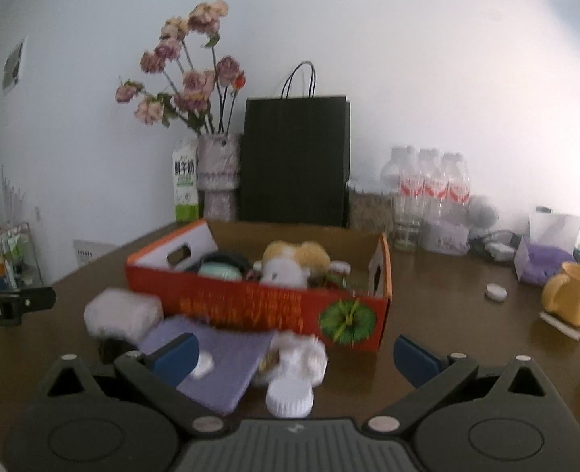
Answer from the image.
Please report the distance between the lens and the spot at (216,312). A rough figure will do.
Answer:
Looks like 13 inches.
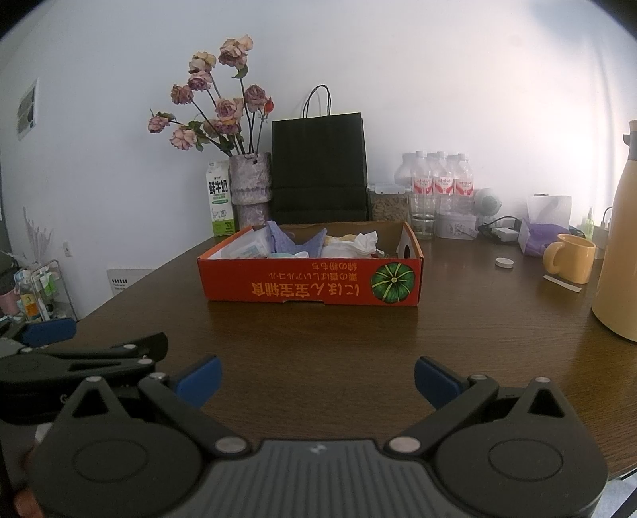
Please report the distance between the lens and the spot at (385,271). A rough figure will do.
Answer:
Looks like 15 inches.
